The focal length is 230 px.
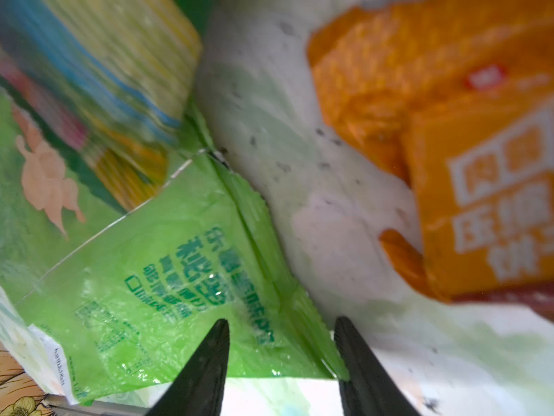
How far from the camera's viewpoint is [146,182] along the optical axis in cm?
7.3

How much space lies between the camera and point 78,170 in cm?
7.5

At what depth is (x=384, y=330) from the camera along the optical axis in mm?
88

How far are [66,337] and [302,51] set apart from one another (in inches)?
8.93

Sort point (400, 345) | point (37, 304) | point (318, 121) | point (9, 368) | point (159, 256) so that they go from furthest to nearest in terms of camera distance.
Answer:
point (9, 368)
point (37, 304)
point (159, 256)
point (400, 345)
point (318, 121)

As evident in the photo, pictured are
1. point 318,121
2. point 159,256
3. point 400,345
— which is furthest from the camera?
point 159,256

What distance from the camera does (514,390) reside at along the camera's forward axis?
77 millimetres

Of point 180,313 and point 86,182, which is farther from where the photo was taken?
point 180,313

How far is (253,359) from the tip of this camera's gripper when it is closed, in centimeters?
2.4

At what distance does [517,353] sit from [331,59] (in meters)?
0.10

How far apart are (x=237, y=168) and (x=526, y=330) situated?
0.334 feet

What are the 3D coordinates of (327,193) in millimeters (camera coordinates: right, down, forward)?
(17, -4, 76)

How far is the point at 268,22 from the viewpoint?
6.3 cm

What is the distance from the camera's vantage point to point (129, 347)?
14.7cm

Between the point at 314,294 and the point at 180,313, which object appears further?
the point at 180,313

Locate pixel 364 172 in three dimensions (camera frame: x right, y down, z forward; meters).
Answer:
(0.026, -0.010, 0.068)

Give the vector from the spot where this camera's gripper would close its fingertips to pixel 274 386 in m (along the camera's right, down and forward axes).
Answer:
(-0.003, 0.043, 0.036)

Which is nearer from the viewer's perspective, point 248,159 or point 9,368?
point 248,159

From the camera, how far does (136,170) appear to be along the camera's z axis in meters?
0.07

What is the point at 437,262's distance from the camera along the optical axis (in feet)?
0.17

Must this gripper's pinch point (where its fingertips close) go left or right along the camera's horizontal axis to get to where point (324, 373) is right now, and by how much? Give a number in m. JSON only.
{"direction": "right", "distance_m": 0.017}

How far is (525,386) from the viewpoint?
0.247 feet

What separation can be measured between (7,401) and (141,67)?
61.5 cm

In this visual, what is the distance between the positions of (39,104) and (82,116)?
0.061 feet

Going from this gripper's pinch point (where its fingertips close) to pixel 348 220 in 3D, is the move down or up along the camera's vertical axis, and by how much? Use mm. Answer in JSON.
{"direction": "up", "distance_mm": 44}

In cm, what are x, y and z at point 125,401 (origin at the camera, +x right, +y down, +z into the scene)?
(-15.4, 18.5, 24.9)

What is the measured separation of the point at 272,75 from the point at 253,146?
22mm
